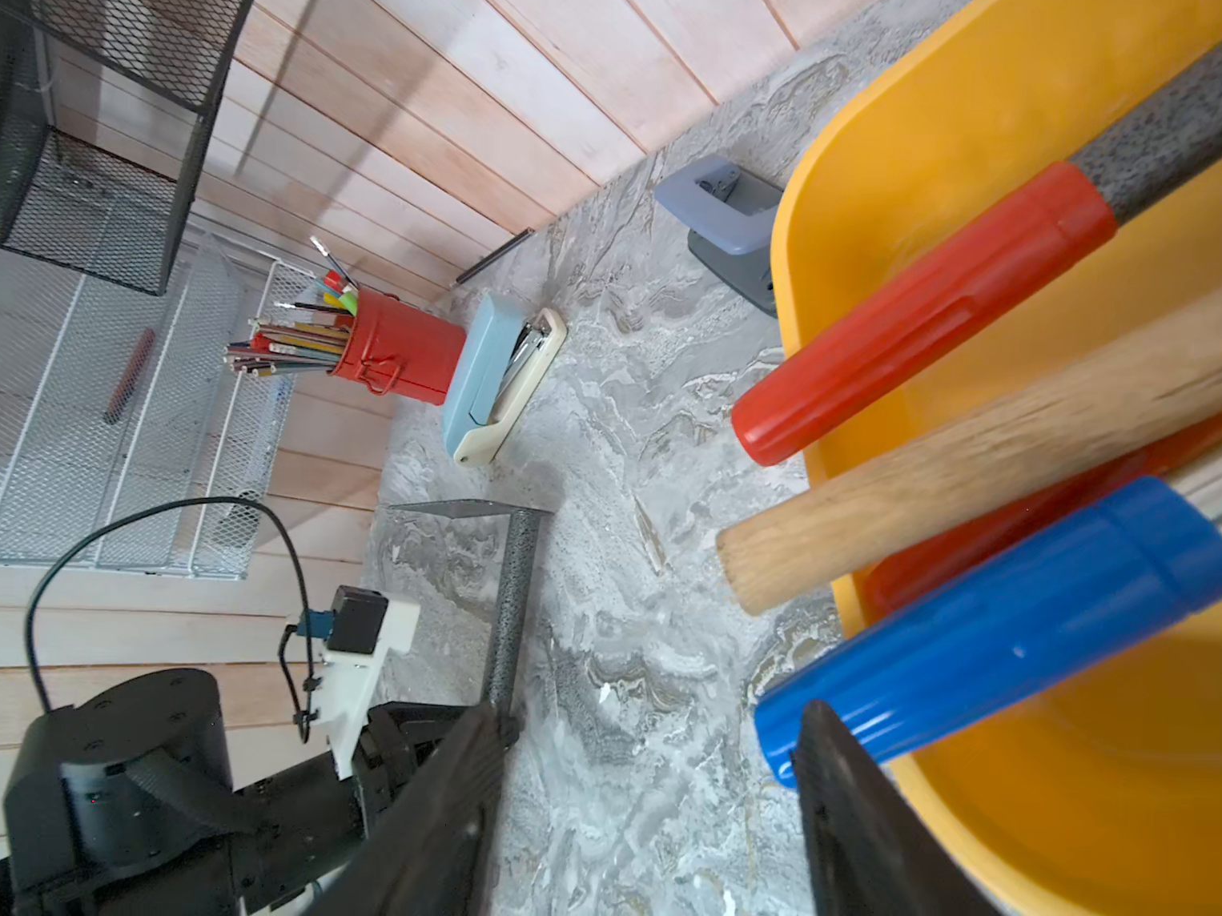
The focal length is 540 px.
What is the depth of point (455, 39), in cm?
40.0
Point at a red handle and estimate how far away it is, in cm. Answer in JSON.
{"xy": [918, 311], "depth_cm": 15.0}
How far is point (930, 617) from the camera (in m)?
0.130
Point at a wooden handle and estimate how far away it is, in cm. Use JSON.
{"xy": [1077, 421], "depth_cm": 12.2}
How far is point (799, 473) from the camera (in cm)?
27.2
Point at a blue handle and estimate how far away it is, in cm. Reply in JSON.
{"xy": [994, 645], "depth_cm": 11.8}
